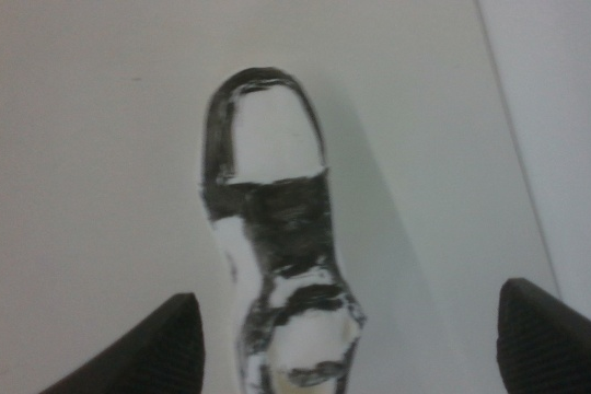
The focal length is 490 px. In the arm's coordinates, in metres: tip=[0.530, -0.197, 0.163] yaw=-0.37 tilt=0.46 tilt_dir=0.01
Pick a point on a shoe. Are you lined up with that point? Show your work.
Shoe: at (279, 241)
Going straight down, the gripper lands at: (269, 238)
Gap right in the image ≈ 0.004 m
Gap up in the image ≈ -0.002 m
Image right, in the arm's axes = (cos(yaw), sin(yaw)) = (cos(-0.37), sin(-0.37)) = (0.932, -0.362)
Image up, in the arm's axes = (-sin(yaw), cos(yaw)) = (0.362, 0.932)
Move = gap right × image right + gap up × image up = 0.004 × (0.932, -0.362) + (-0.002) × (0.362, 0.932) = (0.003, -0.003) m
Goal = tip + move = (0.530, -0.197) + (0.003, -0.003) = (0.533, -0.200) m
Distance to move = √(0.003² + (-0.003)²) = 0.004 m
Lined up (within 0.02 m)? 0.004 < 0.02, so yes
